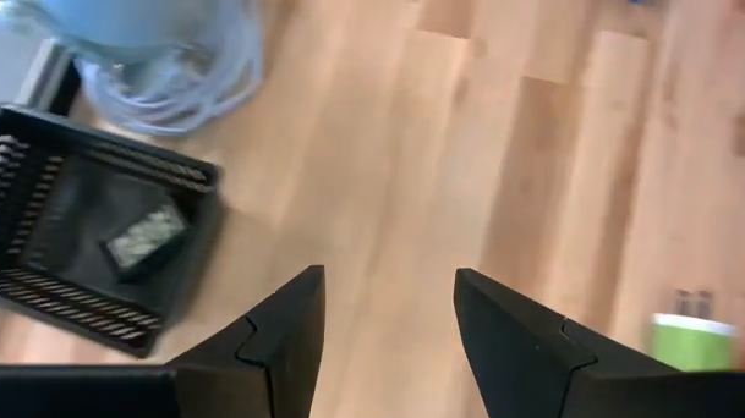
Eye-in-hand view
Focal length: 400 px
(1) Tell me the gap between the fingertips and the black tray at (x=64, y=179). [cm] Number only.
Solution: 28.6
